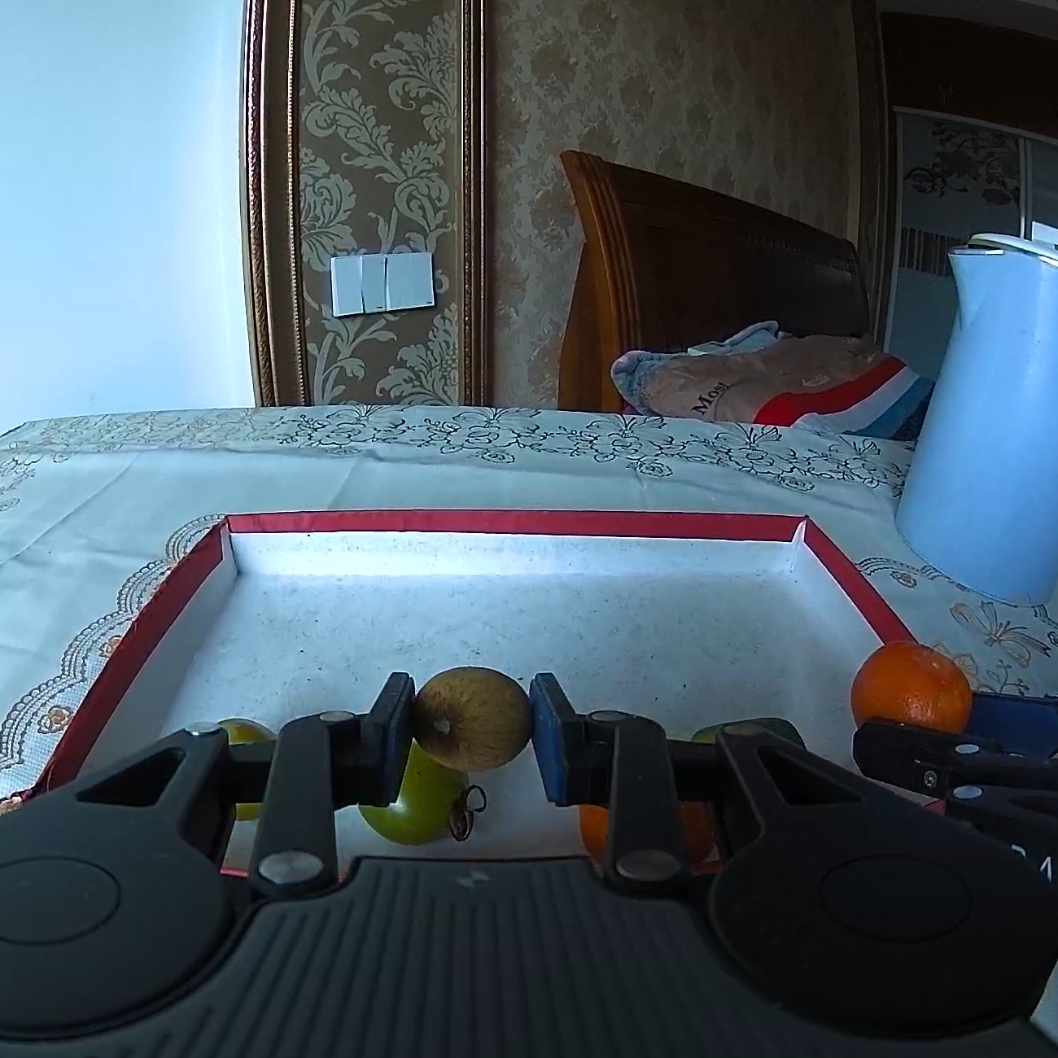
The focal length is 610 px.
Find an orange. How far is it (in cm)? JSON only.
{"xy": [905, 681], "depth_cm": 15.2}
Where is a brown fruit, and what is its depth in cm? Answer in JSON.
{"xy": [470, 721], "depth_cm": 13.7}
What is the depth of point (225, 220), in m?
0.703
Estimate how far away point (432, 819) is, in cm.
16.5
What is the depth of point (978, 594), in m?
0.292
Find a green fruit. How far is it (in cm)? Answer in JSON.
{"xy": [417, 817], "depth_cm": 16.4}
